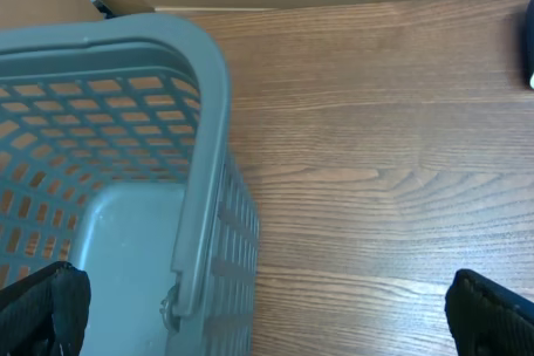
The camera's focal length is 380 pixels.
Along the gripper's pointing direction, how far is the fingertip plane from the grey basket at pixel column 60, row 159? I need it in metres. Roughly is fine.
roughly 0.30 m
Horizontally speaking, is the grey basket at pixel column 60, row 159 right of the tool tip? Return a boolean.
false
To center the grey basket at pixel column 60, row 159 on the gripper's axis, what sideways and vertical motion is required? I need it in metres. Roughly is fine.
0.22 m left, 0.12 m down
